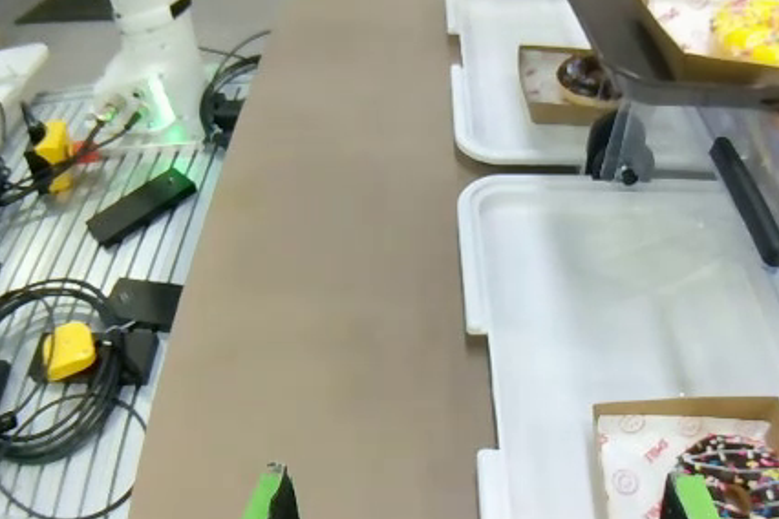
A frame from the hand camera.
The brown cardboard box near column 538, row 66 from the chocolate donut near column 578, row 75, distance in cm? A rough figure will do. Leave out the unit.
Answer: 6
